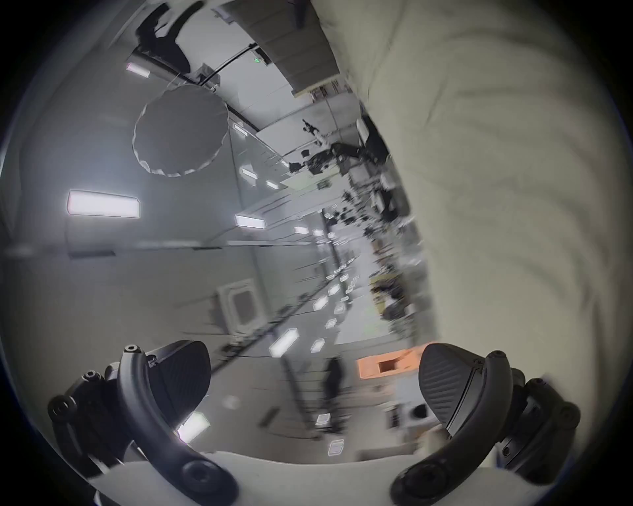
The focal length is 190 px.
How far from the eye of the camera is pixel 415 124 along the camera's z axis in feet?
1.164

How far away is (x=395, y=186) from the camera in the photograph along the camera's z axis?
3.022m

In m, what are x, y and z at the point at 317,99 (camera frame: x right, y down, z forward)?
(0.012, -2.282, 2.157)

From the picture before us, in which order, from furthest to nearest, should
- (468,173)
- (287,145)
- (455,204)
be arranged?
1. (287,145)
2. (455,204)
3. (468,173)

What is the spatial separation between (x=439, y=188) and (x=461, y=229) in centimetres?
12.8

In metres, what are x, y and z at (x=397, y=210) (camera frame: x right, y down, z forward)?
(1.728, -0.948, 3.714)

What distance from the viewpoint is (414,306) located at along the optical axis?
5676 mm

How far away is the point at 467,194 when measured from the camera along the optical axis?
30.1 centimetres

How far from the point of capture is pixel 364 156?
234.3 cm

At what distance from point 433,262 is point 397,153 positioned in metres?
0.531

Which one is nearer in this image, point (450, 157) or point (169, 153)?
point (450, 157)

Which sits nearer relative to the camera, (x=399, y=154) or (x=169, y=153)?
(x=399, y=154)

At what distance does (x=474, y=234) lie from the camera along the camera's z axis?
33.3 centimetres

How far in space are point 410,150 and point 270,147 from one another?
310.9 centimetres

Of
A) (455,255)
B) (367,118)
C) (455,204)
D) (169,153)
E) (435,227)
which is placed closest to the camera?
(455,204)

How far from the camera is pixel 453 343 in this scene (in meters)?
0.713

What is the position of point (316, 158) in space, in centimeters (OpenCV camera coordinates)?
(0.7, -141.8, 253.8)

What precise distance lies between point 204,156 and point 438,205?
175.8 centimetres

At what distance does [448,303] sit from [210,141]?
2019 mm

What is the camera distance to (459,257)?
469 mm

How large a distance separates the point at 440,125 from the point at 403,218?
11.534ft

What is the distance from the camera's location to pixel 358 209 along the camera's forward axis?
4.047 metres

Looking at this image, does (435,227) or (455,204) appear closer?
(455,204)
